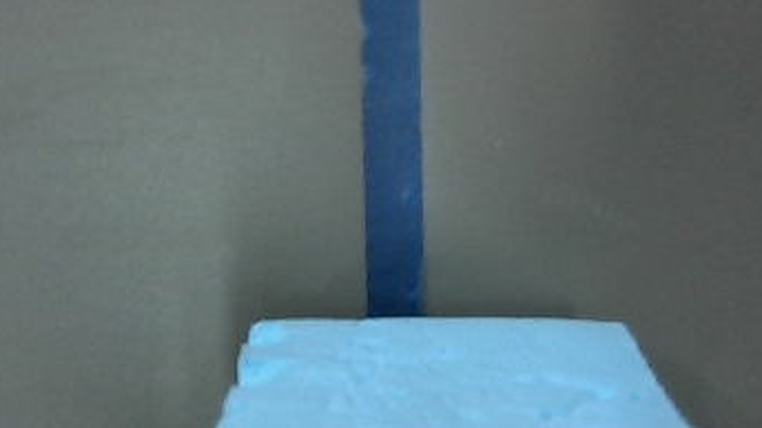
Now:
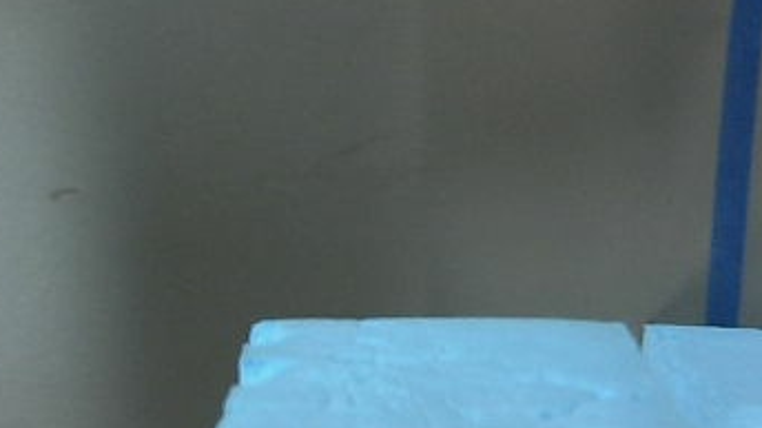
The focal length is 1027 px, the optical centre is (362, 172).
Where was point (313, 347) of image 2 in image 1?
moved
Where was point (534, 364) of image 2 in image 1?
moved
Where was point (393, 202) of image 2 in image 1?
out of view
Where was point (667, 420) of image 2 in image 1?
moved
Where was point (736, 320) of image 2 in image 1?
out of view
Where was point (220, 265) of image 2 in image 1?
out of view
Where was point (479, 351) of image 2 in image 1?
moved
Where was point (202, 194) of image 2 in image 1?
out of view
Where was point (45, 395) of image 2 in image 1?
out of view
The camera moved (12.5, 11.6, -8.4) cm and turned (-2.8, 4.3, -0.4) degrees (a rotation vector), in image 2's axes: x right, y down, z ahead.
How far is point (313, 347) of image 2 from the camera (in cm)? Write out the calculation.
In image 1: it moved, so can't triangulate
Estimated depth ≈ 15.2 cm
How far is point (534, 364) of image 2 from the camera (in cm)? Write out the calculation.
In image 1: it moved, so can't triangulate
Estimated depth ≈ 14.6 cm
